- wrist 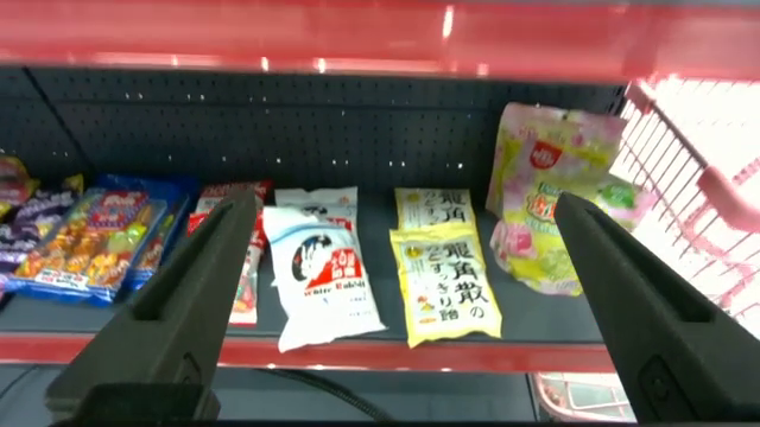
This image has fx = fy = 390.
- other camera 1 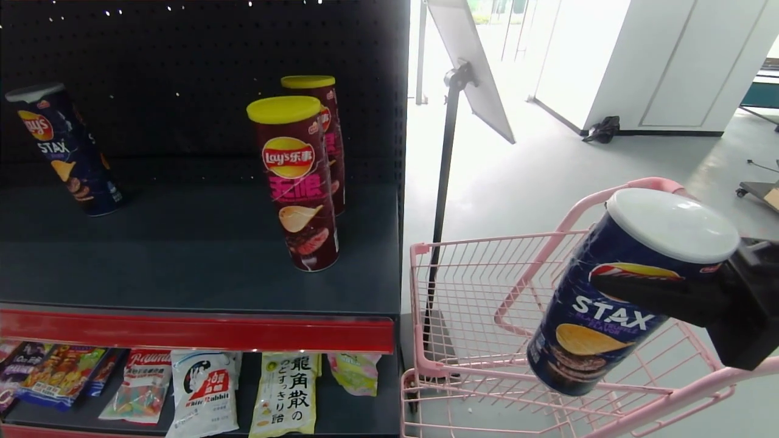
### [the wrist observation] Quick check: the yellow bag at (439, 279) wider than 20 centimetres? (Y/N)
N

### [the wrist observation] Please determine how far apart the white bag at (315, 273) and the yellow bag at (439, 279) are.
16.2 centimetres

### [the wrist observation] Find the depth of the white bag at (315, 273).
50.0 centimetres

